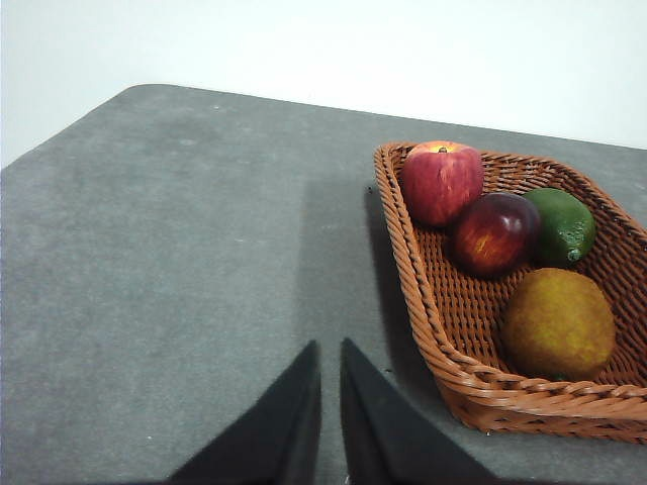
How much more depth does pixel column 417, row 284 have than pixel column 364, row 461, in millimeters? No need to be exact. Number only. 162
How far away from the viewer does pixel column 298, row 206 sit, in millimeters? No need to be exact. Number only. 427
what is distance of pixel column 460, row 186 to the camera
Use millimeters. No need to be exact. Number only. 368
